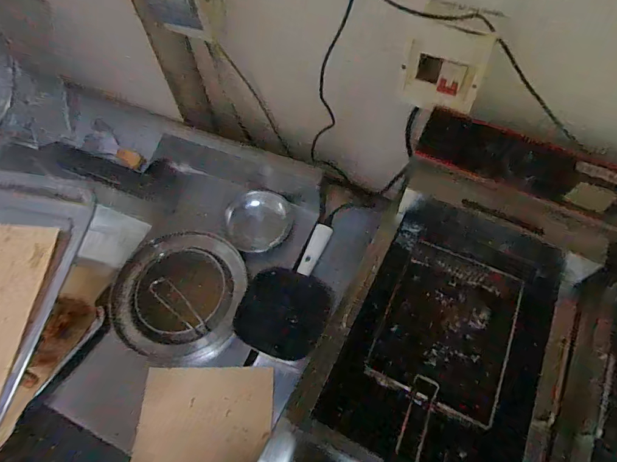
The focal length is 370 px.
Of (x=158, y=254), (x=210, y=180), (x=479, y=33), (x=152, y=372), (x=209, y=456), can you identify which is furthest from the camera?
(x=210, y=180)

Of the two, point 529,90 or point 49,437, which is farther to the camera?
point 49,437

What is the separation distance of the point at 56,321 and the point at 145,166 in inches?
17.65

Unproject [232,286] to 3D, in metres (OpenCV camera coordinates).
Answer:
(-0.179, 0.131, 0.876)

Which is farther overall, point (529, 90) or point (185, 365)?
point (185, 365)

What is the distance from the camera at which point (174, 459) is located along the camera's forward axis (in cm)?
72.7

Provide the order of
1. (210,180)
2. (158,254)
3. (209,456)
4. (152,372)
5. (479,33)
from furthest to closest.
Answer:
(210,180) → (158,254) → (152,372) → (209,456) → (479,33)

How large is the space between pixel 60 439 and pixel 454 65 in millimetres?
990

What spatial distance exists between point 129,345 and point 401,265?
62.0 cm

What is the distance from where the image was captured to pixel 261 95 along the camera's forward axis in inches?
37.44

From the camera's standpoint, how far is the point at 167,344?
0.830 metres

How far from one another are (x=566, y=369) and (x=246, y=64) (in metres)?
0.865

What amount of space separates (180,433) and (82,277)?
1.945ft

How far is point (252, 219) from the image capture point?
97.8 cm

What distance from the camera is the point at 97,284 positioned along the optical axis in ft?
3.710

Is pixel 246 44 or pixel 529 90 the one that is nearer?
pixel 529 90

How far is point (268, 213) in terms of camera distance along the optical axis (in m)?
0.982

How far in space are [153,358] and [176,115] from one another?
62.7 centimetres

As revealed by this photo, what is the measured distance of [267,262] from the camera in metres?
0.912

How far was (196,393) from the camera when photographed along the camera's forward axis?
785 mm

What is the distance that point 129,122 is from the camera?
1.002 meters

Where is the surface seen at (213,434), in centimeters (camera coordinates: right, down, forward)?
(-19.0, 40.7, 74.6)

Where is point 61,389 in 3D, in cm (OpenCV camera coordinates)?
(-52.8, 33.9, 80.0)
